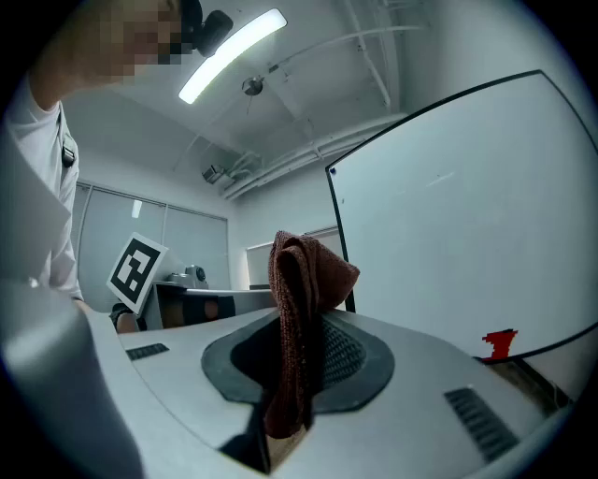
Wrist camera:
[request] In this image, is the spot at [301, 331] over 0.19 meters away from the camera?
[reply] No
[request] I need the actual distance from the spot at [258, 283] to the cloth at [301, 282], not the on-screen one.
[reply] Around 2.88 meters, point to point.
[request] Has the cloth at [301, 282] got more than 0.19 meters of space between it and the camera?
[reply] No
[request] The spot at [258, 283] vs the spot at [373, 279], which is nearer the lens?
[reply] The spot at [373, 279] is nearer the lens.
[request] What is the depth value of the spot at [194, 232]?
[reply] I'd estimate 2.10 meters.
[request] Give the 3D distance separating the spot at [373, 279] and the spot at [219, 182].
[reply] They're about 3.06 meters apart.
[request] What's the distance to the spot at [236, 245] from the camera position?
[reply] Roughly 2.76 meters from the viewpoint.
